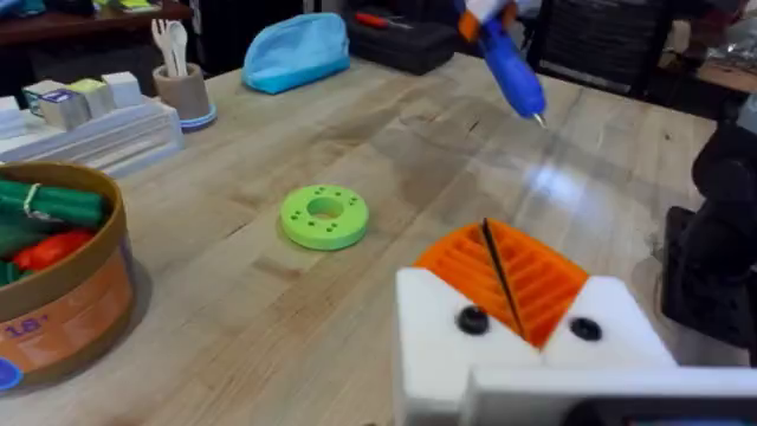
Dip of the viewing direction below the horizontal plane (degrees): 37 degrees
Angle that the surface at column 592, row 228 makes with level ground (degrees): 0 degrees
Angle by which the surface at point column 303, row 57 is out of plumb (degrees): 35 degrees
